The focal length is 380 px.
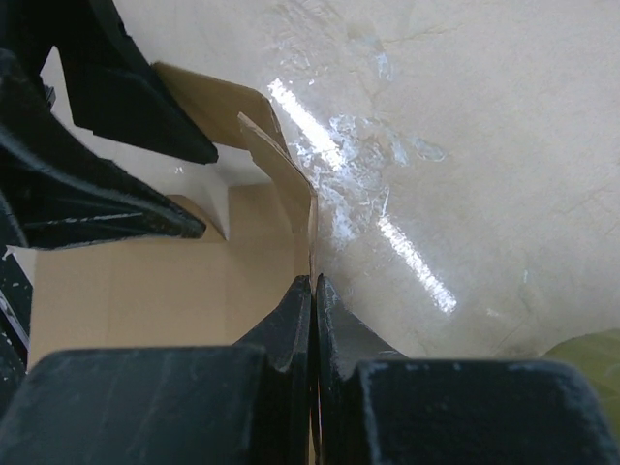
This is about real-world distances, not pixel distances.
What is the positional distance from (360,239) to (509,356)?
25.9 centimetres

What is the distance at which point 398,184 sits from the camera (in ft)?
0.954

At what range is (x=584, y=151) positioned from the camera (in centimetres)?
27.5

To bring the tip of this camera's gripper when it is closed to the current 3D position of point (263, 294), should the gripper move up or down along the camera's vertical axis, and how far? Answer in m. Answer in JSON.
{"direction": "down", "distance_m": 0.023}

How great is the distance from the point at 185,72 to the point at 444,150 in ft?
0.625

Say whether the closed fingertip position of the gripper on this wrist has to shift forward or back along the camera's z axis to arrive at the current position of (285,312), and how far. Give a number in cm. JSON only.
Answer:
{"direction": "back", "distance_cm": 4.6}

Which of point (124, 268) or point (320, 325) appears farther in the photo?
point (124, 268)

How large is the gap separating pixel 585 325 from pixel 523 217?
8.7cm

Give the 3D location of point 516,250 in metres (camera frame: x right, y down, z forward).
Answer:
(0.146, 0.009, 0.277)

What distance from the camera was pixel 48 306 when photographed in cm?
28.5

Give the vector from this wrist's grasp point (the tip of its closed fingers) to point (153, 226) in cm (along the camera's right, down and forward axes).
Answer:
(-8.0, -2.4, 3.8)

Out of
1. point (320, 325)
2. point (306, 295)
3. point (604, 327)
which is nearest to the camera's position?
point (320, 325)

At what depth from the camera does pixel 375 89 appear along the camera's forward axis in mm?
297

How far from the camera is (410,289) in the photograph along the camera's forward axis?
0.285 m

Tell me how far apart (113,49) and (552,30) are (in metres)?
0.301

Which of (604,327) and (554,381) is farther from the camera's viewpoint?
(604,327)

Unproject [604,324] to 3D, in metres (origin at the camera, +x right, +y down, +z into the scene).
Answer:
(0.204, 0.061, 0.267)

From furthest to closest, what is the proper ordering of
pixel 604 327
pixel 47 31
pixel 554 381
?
pixel 604 327 → pixel 47 31 → pixel 554 381

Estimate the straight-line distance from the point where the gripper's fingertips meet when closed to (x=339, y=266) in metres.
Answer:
0.144

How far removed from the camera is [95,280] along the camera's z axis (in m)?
0.286

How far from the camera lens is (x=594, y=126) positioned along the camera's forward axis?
27.6cm

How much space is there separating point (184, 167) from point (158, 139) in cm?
10.6

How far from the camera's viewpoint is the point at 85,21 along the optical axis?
153 millimetres

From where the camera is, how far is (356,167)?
0.296 meters

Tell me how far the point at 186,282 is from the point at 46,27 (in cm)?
17.8

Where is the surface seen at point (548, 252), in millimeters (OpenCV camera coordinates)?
(168, 10, 274)

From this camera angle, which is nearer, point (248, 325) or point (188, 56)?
point (248, 325)
